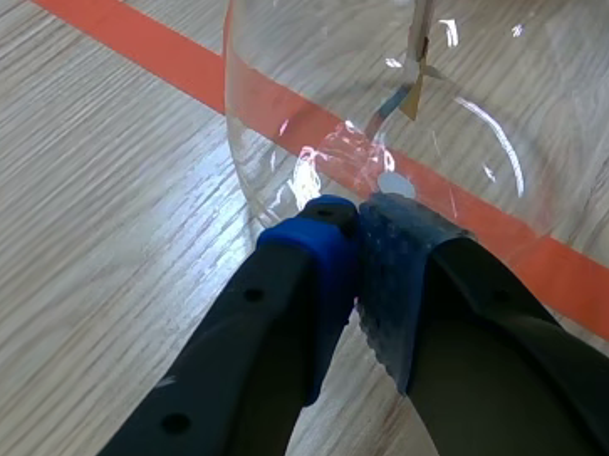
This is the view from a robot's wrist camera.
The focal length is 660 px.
Give the depth of the point at <482, 24> relative to the camera.
a) 50.8 cm b) 23.2 cm
Answer: b)
what is distance of the point at <78, 260> to the camera
a) 35.9 cm b) 9.4 cm c) 18.4 cm
Answer: c)
What's the range from the camera to the point at <9, 145>?
a) 12.3 cm b) 20.7 cm
Answer: b)
Let me know whether the point at <539, 215> is farther from the camera than 14 cm.
a) No b) Yes
Answer: b)
Which sits closer to the camera, the point at <262, 42> or the point at <78, 213>, in this frame?
a) the point at <262, 42> b) the point at <78, 213>
Answer: b)
Looking at this photo, what's the depth of the point at <225, 108>?
a) 21.3 cm b) 38.6 cm
Answer: a)
what is distance between the point at <78, 213> and the point at <262, 42>
a) 15.2 cm b) 8.7 cm
Answer: b)
